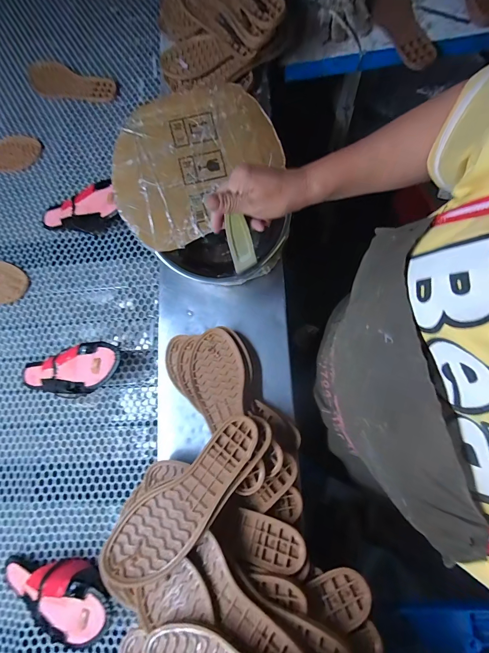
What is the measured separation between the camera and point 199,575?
374 millimetres

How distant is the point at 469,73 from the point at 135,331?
1160 mm

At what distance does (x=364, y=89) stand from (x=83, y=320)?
102.0cm

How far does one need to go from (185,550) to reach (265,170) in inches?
18.41

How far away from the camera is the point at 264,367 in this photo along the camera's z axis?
52.9cm

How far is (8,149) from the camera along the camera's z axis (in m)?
0.667

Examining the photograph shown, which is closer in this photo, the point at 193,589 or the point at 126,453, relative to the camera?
the point at 193,589

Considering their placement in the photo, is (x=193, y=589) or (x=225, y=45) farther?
(x=225, y=45)

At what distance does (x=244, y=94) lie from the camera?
440 millimetres

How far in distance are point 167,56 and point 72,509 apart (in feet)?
2.933

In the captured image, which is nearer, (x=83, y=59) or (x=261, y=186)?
(x=261, y=186)

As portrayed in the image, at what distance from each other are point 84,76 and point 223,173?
1.815 ft

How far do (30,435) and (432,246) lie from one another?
0.687 meters

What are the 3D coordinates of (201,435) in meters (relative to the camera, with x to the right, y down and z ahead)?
(-0.075, 0.188, 0.506)

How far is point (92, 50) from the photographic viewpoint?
2.356ft

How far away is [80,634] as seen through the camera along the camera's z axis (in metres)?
0.424

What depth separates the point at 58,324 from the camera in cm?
59.1

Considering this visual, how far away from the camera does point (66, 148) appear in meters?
0.666

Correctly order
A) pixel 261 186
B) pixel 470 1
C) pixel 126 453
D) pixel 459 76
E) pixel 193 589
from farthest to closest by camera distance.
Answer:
pixel 459 76, pixel 470 1, pixel 126 453, pixel 193 589, pixel 261 186

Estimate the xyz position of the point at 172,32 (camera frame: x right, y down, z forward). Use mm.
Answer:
(-157, -636, 634)

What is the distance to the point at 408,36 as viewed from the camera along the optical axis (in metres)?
0.604

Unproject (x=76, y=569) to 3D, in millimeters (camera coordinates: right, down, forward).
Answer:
(-270, 389, 469)

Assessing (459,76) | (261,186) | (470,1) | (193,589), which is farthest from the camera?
(459,76)
